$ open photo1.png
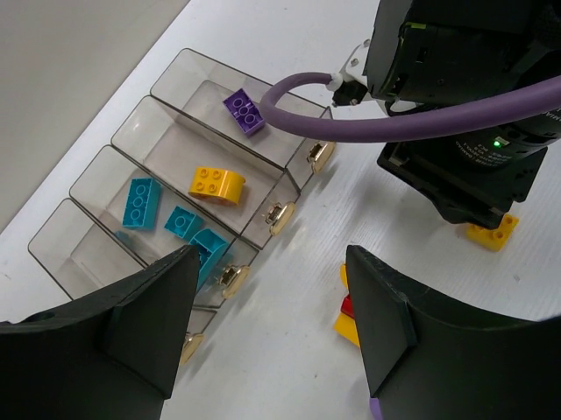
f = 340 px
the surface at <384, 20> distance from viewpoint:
14.9 centimetres
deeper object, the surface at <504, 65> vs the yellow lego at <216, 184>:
the yellow lego at <216, 184>
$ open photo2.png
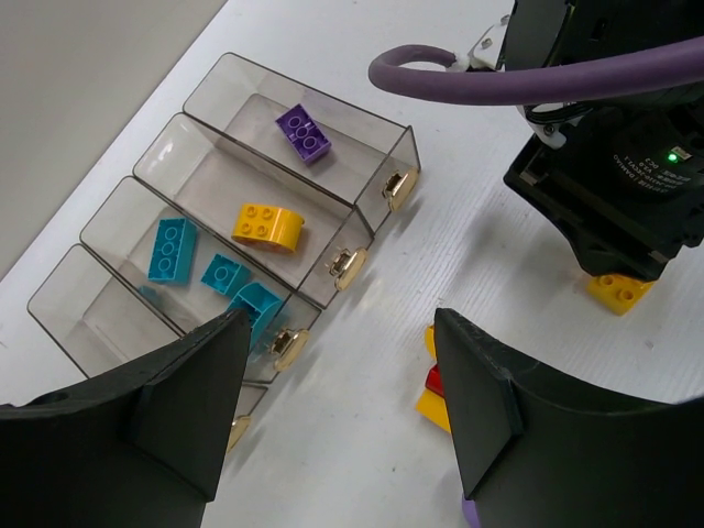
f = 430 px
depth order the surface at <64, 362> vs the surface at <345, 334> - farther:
the surface at <64, 362>
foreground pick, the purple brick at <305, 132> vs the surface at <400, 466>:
the surface at <400, 466>
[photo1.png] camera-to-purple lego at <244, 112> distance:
43.4 centimetres
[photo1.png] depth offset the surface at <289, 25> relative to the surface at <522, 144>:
29.2 centimetres
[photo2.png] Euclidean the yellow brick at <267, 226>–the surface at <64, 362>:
26.7 centimetres
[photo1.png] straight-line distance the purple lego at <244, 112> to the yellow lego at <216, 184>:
11.4 centimetres
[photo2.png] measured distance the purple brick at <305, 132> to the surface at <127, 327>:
26.4 centimetres
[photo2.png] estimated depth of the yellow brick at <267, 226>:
37.2 centimetres
